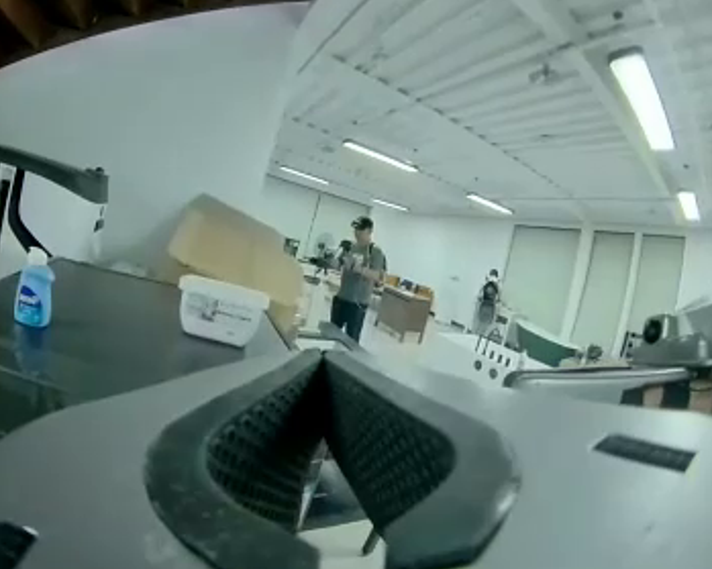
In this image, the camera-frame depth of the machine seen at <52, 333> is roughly 0.33 m.
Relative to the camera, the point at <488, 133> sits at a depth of 2.95 m.
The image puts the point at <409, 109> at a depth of 2.71 m.
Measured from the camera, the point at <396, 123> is 3.23 m away.
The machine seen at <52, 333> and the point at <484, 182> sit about 5.09 m from each other.
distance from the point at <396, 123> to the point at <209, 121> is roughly 2.45 m
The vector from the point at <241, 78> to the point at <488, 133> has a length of 2.64 m.
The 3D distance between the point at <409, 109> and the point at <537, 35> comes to 1.48 m.
